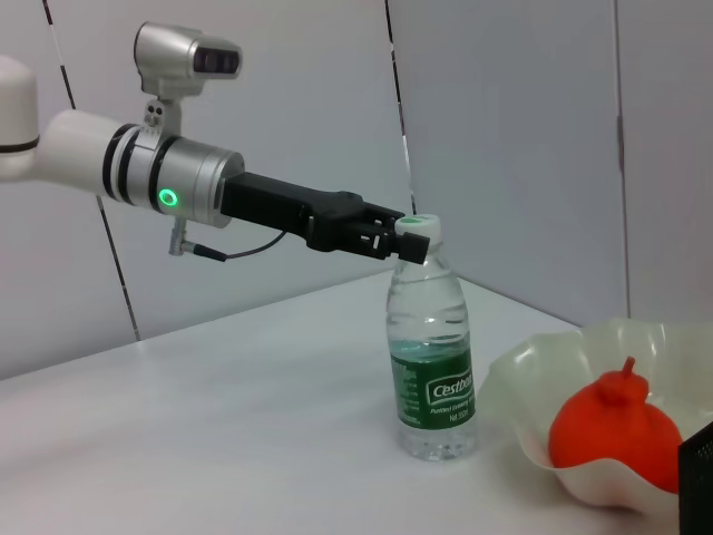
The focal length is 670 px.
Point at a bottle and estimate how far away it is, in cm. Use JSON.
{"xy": [427, 312], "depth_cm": 46.0}
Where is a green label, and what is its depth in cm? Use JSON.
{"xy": [435, 389], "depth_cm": 46.8}
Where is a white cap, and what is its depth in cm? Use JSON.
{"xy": [421, 225], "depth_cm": 44.8}
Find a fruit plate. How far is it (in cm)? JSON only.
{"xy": [530, 381], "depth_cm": 52.5}
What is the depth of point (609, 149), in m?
0.586
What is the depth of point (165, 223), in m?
0.839
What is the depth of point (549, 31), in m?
0.613
